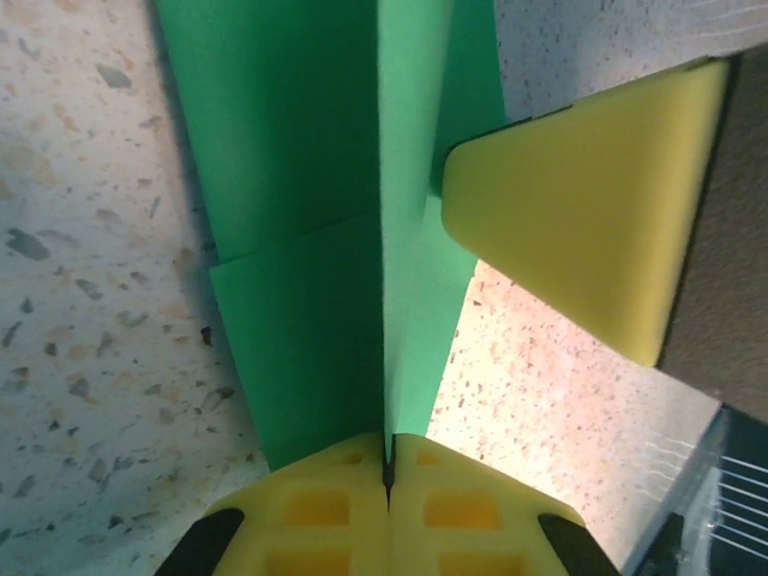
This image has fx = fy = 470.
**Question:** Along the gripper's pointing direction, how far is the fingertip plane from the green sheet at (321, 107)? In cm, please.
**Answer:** 2.4

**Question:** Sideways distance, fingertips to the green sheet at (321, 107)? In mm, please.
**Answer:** left: 13

